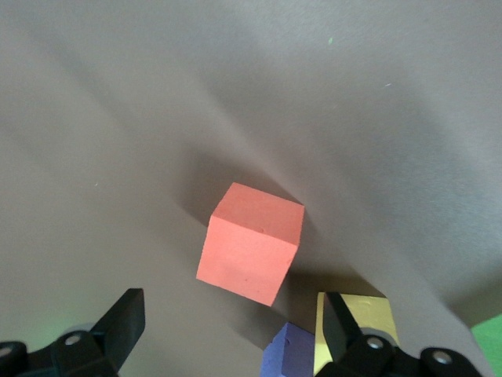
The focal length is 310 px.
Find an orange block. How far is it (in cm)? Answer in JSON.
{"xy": [252, 243], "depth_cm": 20.7}
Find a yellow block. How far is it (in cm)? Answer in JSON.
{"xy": [372, 312], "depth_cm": 26.1}
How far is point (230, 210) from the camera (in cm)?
21.7
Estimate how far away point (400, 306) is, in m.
0.28
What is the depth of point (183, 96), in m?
0.23
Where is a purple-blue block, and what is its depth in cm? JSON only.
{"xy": [288, 356], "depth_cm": 27.6}
